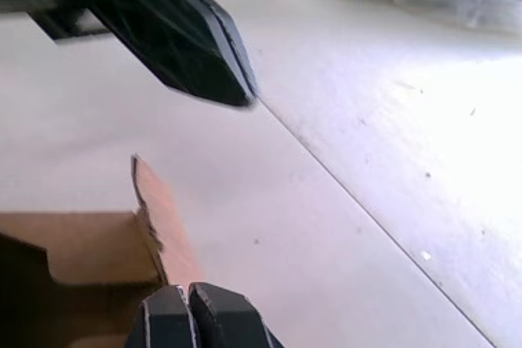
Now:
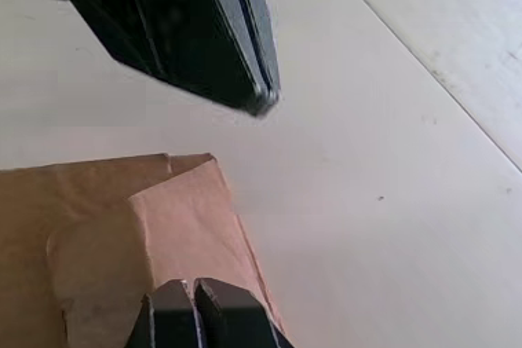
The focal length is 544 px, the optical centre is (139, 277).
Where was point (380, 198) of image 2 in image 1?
[255, 243]
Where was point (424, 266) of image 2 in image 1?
[290, 295]
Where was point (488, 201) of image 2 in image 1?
[342, 239]
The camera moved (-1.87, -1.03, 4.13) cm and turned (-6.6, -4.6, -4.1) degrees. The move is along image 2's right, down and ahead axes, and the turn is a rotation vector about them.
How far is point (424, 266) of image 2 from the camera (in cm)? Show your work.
Same point in image 1: (290, 295)
Lens distortion: too large to triangulate
Estimated depth ≈ 20.8 cm
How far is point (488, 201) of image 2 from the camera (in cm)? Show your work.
Same point in image 1: (342, 239)
Lens distortion: too large to triangulate
Estimated depth ≈ 22.9 cm
